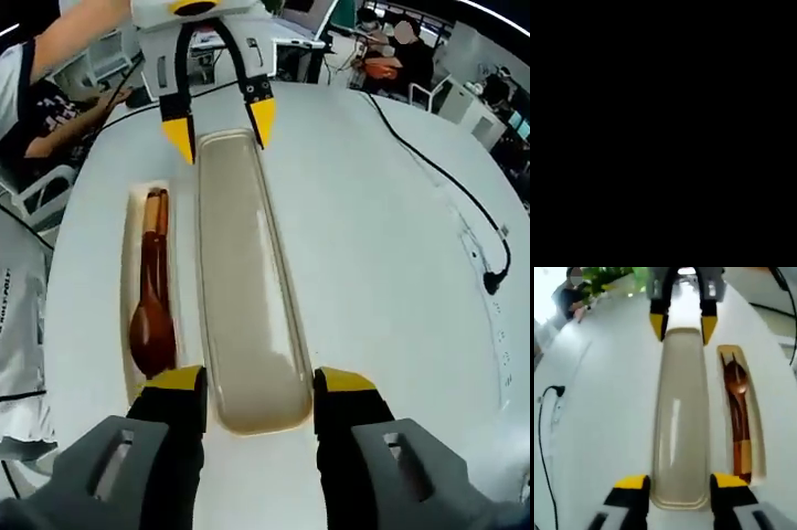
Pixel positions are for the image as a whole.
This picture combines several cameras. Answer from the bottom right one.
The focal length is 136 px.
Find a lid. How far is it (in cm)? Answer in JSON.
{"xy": [680, 417], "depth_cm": 13.6}
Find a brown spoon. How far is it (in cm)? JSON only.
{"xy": [735, 378], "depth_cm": 19.5}
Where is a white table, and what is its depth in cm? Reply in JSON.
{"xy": [599, 423], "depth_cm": 22.9}
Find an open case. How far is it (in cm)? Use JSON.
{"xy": [759, 443], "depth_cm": 16.9}
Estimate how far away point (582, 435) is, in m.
0.227
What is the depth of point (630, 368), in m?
0.263
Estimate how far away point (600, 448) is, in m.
0.212
